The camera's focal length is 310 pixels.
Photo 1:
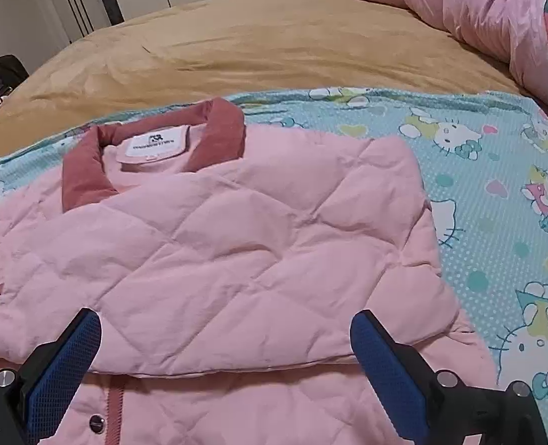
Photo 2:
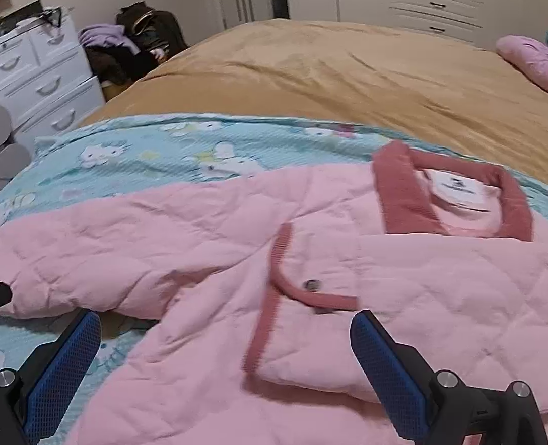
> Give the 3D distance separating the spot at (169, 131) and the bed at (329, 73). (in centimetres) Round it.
43
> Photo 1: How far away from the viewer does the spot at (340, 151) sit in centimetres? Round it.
26
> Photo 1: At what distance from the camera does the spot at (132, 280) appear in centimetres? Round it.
19
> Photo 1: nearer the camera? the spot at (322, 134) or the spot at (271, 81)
spot at (322, 134)
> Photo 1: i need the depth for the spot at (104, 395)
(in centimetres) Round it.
17
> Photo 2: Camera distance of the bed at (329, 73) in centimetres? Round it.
70
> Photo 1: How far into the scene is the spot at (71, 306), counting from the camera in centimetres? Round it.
18
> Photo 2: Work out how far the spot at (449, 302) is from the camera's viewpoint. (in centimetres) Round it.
20
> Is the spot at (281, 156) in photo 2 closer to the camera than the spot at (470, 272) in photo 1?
Nope
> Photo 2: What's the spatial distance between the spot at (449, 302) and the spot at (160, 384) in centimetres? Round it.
22
